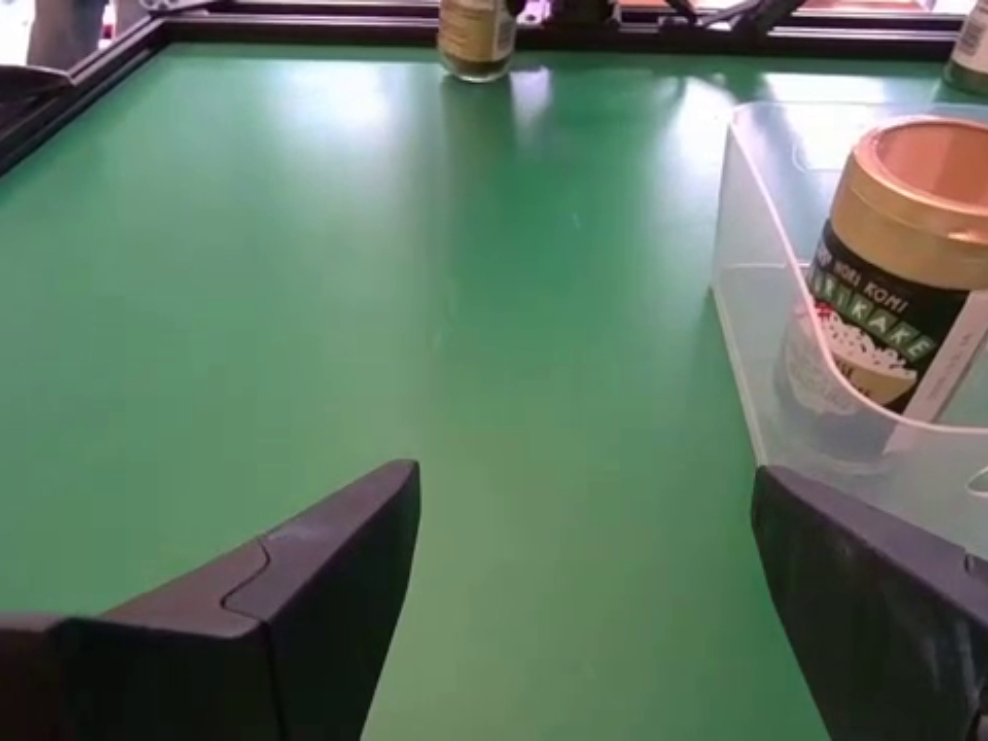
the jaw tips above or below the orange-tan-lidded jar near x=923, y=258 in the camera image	below
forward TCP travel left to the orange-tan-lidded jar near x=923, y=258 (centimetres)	7.4
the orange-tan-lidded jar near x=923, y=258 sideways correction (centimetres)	9.1 to the right
